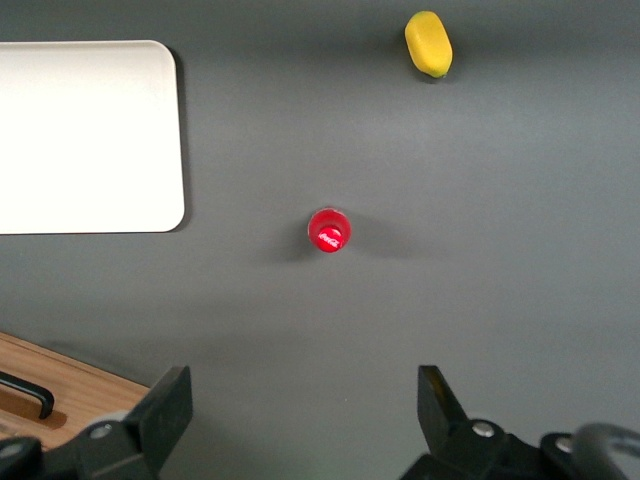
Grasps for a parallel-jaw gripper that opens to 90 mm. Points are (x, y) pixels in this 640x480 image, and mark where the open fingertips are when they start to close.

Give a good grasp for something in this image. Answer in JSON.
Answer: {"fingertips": [[301, 237], [354, 225]]}

